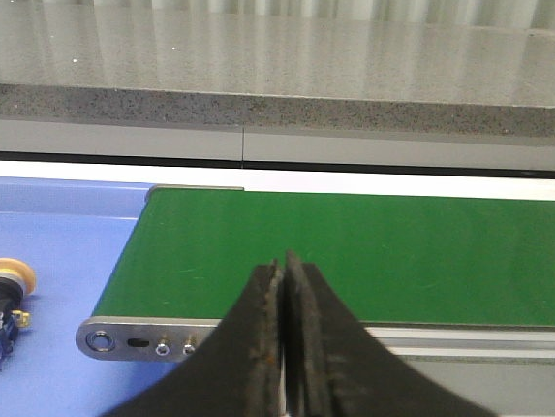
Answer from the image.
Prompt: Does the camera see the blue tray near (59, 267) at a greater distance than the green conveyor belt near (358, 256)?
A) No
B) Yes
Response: B

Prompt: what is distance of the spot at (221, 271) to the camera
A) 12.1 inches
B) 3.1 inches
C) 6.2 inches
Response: A

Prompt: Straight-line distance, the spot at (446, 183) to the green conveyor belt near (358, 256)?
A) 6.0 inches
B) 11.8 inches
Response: B

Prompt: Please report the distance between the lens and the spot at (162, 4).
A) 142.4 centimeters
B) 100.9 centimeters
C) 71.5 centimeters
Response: B

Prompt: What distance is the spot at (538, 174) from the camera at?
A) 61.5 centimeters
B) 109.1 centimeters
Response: A

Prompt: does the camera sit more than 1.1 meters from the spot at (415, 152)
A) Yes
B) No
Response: B

